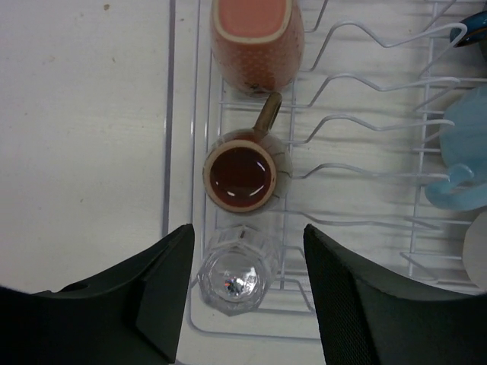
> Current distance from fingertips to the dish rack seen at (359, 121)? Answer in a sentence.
The gap from the gripper tips to the dish rack seen at (359, 121) is around 17.2 centimeters.
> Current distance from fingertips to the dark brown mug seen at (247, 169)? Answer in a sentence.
The gap from the gripper tips to the dark brown mug seen at (247, 169) is around 3.4 centimeters.
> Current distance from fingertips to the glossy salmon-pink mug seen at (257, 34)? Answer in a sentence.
The gap from the gripper tips to the glossy salmon-pink mug seen at (257, 34) is around 10.0 centimeters.
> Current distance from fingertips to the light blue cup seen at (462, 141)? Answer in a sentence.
The gap from the gripper tips to the light blue cup seen at (462, 141) is around 18.1 centimeters.
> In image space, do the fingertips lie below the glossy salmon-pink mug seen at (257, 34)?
Yes.
